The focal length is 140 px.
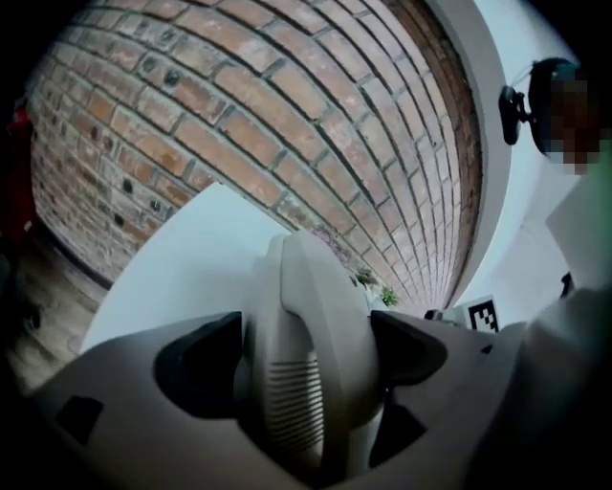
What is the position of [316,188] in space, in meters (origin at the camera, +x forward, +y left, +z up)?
(0.279, -0.019, 0.112)

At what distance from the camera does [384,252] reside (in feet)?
1.48

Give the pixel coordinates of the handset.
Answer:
[312,324]

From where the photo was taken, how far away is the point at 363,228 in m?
0.37

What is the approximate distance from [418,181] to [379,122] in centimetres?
19.7

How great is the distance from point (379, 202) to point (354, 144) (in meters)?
0.15

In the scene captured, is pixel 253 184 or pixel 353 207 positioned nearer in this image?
pixel 253 184

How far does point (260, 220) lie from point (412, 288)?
0.93 m

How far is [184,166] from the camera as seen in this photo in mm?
194

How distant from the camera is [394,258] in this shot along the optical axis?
0.49 meters

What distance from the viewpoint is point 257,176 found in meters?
0.24

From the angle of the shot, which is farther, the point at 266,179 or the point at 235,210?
the point at 266,179

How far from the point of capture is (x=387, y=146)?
249 mm

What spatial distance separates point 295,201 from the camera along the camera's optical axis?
0.29 metres

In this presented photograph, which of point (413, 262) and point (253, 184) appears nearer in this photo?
point (253, 184)

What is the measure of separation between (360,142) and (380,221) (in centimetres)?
21.1

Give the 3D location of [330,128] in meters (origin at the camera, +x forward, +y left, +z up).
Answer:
(0.215, -0.042, 0.205)

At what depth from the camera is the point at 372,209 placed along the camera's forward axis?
0.34m
